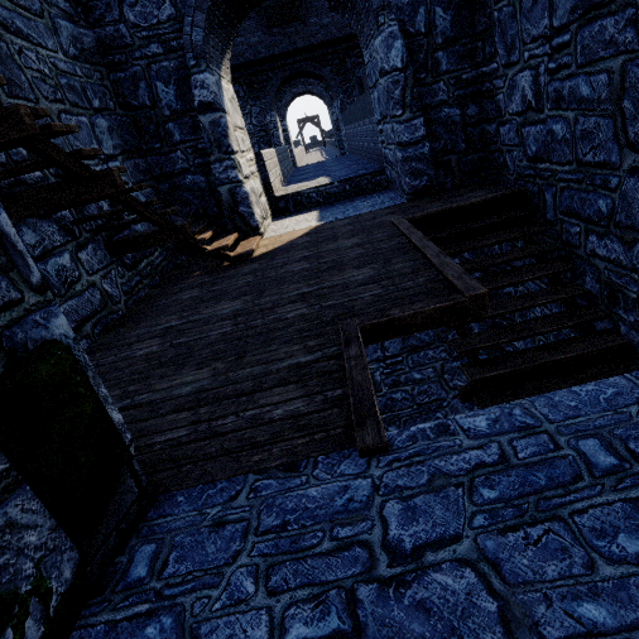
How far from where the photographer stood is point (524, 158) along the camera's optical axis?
5.88 metres

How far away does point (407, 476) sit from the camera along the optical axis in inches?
72.7

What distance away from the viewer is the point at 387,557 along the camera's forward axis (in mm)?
1538

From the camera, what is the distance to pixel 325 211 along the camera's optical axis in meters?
8.67

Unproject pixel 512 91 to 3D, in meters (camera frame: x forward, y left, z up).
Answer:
(5.75, -2.88, 3.40)

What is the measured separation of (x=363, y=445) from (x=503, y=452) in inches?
25.8

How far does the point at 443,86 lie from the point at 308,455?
6.91 metres

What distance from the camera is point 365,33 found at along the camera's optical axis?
725cm

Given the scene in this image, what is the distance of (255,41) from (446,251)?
15107mm

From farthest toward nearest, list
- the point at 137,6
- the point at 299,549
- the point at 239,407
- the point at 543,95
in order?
the point at 137,6 > the point at 543,95 > the point at 239,407 > the point at 299,549

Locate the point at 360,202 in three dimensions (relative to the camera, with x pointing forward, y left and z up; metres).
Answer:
(8.58, -0.91, 2.52)

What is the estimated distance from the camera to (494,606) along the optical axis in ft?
4.21

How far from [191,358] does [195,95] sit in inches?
195

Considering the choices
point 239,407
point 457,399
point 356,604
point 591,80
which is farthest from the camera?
point 457,399

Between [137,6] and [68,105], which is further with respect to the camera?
[137,6]

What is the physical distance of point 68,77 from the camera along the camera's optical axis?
5.53m

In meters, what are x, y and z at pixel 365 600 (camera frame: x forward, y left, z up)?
(1.42, -0.17, -0.97)

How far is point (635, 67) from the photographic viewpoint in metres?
3.48

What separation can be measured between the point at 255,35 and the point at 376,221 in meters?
13.8

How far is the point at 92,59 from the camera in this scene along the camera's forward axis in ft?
20.5

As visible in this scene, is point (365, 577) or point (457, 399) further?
point (457, 399)

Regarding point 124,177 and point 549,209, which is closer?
point 549,209

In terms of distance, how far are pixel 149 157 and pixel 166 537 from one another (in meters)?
6.72
